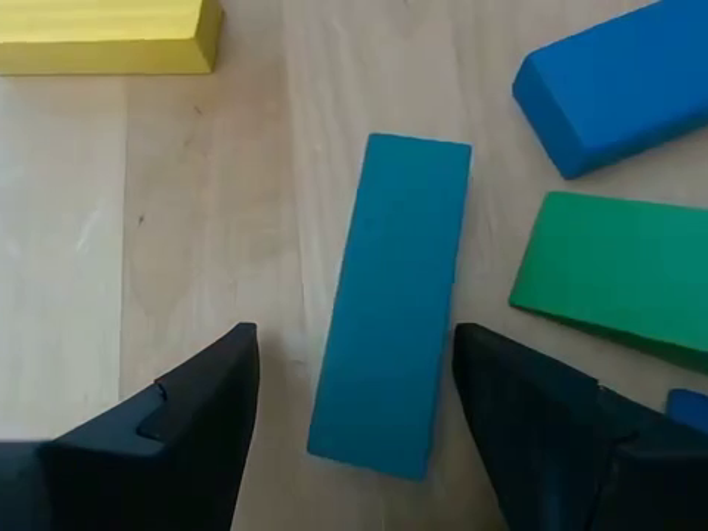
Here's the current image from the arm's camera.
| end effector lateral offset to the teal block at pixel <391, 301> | 6 mm right. |
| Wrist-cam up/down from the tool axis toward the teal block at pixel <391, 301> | Up. |
